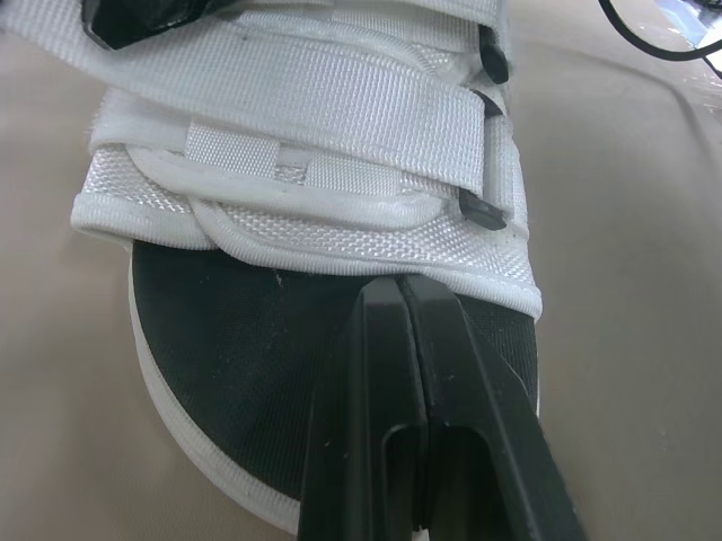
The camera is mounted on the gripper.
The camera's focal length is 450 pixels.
- Distance of the spot at (104, 396) from the lens?
- ~4.1 inches
- is the spot at (521, 239) closer than 3 inches to the camera
Write 1 for yes and 0 for no.
- 0
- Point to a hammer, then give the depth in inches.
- No hammer in view
- What distance is the straps seen at (340, 124) from the camera at?
- ~3.8 inches
